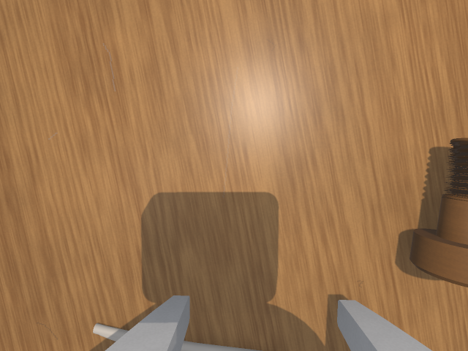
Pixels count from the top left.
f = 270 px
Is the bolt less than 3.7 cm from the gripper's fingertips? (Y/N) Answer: N.
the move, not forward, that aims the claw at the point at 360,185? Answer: Right: 4.3 cm, up: 5.0 cm.
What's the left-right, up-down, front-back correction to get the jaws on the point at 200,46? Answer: Left: 2.7 cm, up: 10.9 cm, forward: 1.3 cm.
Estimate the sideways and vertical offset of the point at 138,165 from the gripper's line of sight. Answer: Left: 5.5 cm, up: 5.8 cm.
